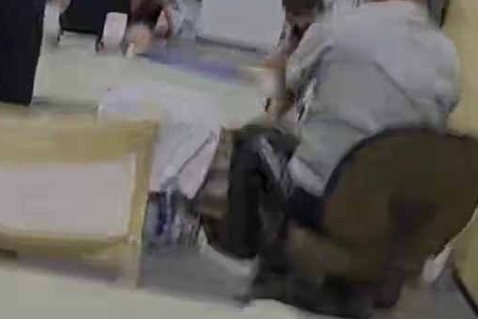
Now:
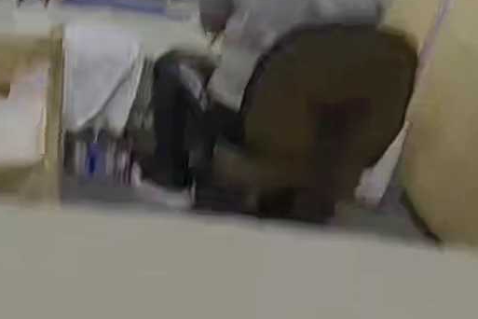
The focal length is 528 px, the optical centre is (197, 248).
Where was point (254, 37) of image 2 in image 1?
[340, 127]
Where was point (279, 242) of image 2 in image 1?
out of view
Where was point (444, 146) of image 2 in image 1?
out of view
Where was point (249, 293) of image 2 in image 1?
out of view
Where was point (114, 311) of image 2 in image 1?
out of view
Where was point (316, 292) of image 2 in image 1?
out of view
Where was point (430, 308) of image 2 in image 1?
out of view
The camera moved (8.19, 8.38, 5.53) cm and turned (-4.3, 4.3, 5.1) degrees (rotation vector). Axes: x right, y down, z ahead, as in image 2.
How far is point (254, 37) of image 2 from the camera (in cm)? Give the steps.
Same point in image 1: (340, 127)
Lens distortion: too large to triangulate
Estimated depth ~ 117.8 cm
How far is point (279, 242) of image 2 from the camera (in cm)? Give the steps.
Same point in image 1: out of view, so can't triangulate
Estimated depth ~ 81.9 cm
